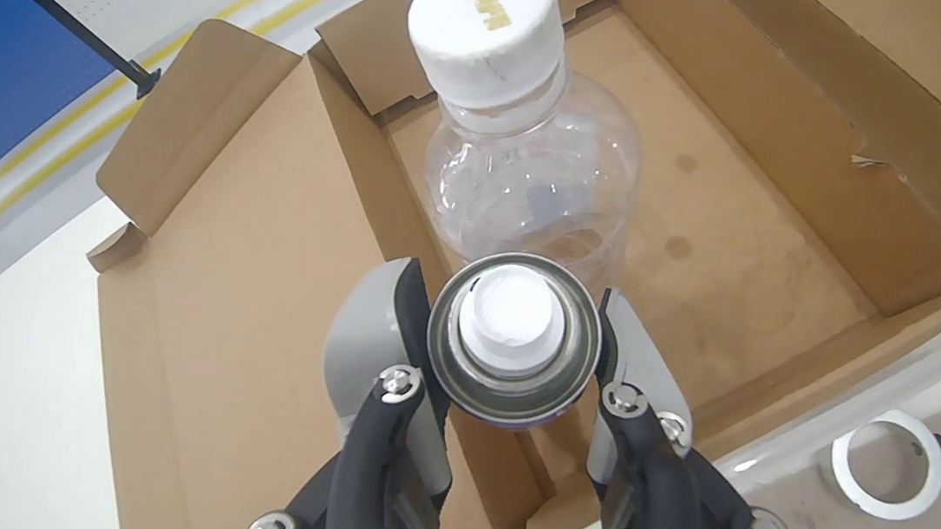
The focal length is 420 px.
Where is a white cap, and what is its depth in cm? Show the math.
Position in the image: (511, 316)
Endpoints: (471, 289), (555, 354)
Size in the image = √((555 - 471)² + (354 - 289)²) = 106 px
True size ≈ 2.8 cm
Distance = focal length × true size / size in the image = 420 × 2.8 / 106 = 11.1 cm
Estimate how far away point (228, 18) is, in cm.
176.7
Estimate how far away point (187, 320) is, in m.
0.278
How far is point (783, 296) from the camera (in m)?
0.223
